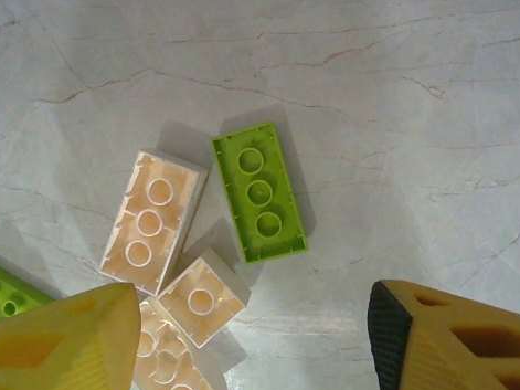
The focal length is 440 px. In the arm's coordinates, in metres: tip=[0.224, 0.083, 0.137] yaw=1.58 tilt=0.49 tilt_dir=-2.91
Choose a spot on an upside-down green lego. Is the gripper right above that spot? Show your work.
Upside-down green lego: at (261, 191)
Where the gripper would land: (282, 218)
Gap right in the image: about -0.010 m
Gap up in the image: about 0.012 m
Image right, in the arm's axes = (cos(yaw), sin(yaw)) = (cos(1.58), sin(1.58)) = (-0.009, 1.000)
Image up, in the arm's axes = (-sin(yaw), cos(yaw)) = (-1.000, -0.009)
Move = gap right * image right + gap up * image up = -0.010 * (-0.009, 1.000) + 0.012 * (-1.000, -0.009) = (-0.012, -0.010) m
Goal = tip + move = (0.224, 0.083) + (-0.012, -0.010) = (0.212, 0.073) m
Length of the move = sqrt((-0.012)^2 + (-0.010)^2) = 0.016 m
Lined up (within 0.02 m)? 0.016 < 0.02, so yes
